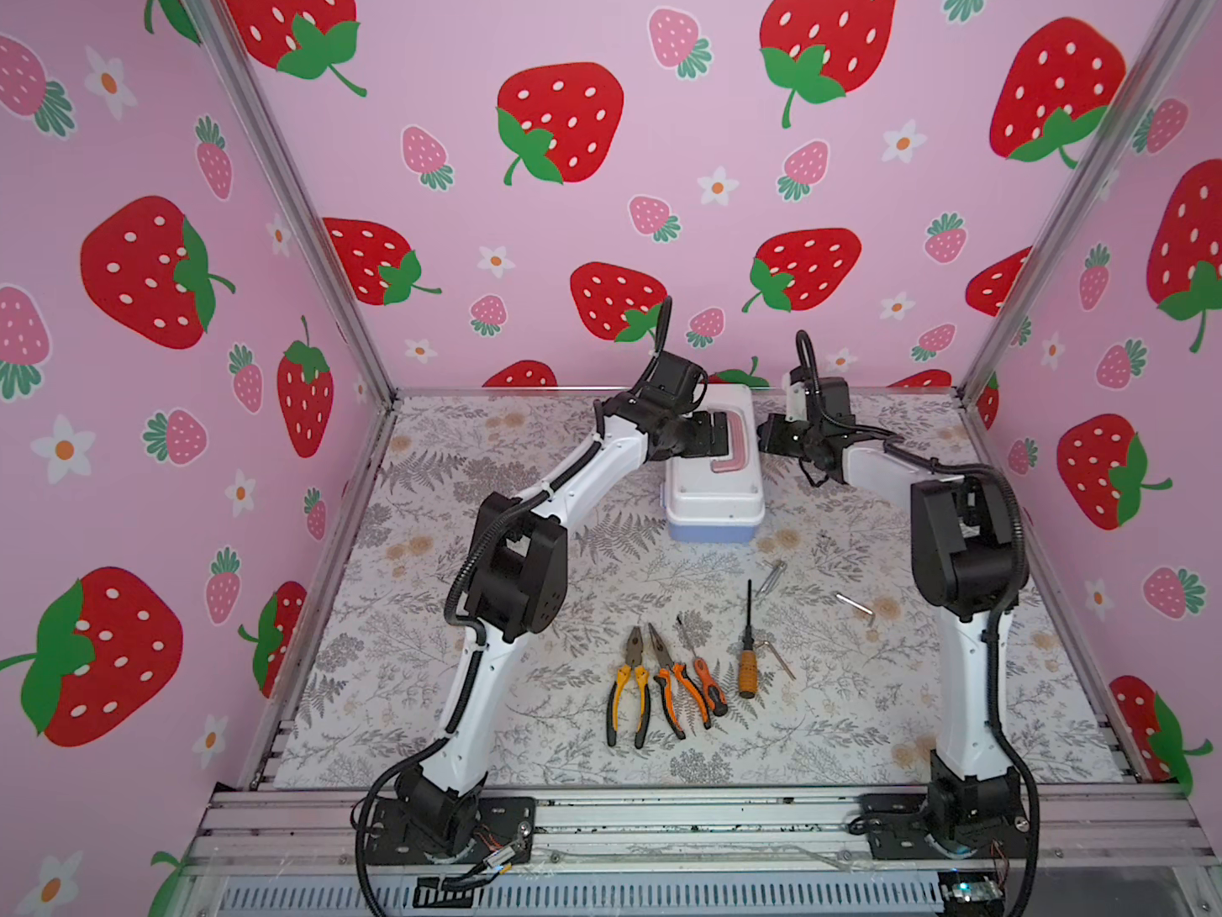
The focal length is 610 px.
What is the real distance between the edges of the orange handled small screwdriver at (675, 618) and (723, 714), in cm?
15.2
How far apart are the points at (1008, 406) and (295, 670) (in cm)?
134.5
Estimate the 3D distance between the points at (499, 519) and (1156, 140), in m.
0.986
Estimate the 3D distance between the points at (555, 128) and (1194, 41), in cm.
82.5
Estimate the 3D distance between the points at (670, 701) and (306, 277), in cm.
88.5
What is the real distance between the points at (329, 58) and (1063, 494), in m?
1.265
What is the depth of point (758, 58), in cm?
82.3
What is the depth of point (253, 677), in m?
0.869
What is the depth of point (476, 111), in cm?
87.9
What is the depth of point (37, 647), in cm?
56.1
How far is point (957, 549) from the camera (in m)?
0.610
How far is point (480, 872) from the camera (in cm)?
72.3
